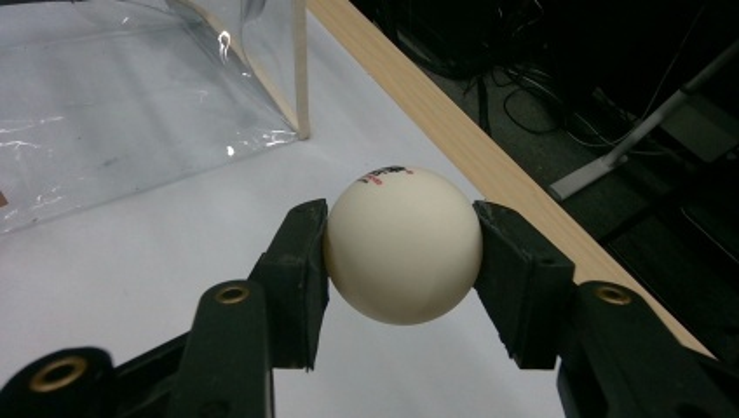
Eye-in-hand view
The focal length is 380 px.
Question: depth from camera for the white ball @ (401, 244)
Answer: Around 7.8 cm

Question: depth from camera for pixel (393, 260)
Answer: Around 7.7 cm

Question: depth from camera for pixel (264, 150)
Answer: Around 33.8 cm

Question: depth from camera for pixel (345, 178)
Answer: Around 34.1 cm

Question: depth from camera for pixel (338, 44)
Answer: Around 46.6 cm

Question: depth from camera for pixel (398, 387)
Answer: Around 24.7 cm

